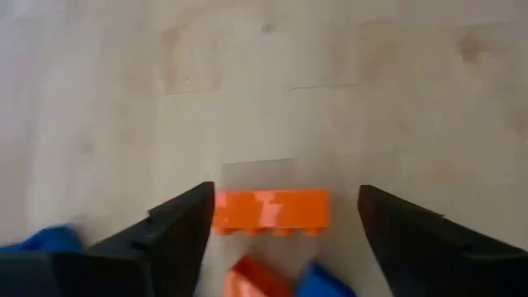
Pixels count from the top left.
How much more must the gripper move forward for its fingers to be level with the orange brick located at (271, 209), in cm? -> ~2.3 cm.
